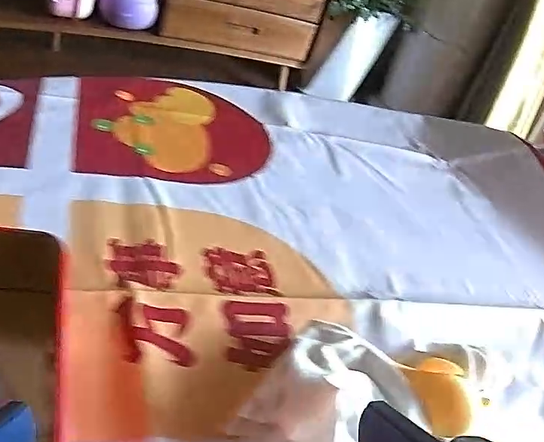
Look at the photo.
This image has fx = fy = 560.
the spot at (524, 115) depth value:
1.874 meters
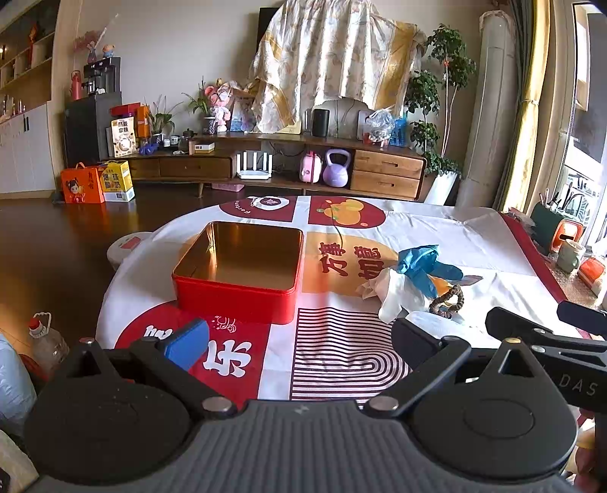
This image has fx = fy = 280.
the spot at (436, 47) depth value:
1.442 meters
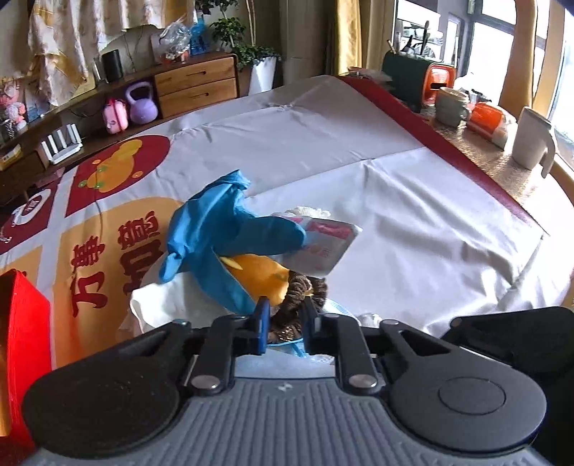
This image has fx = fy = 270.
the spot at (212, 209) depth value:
0.231 meters
